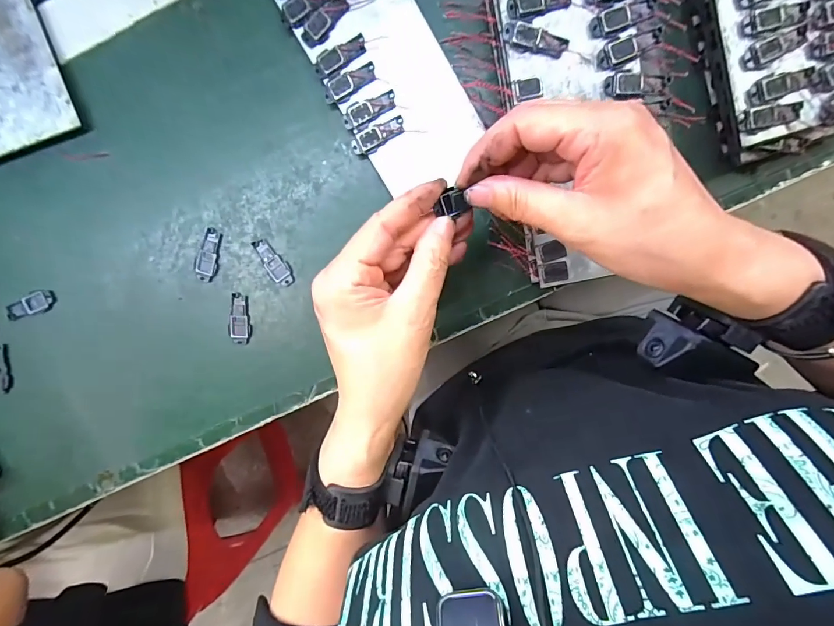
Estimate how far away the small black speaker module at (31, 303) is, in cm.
32.1
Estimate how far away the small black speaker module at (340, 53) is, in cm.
28.3
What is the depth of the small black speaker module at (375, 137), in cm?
29.2
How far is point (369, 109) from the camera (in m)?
0.287
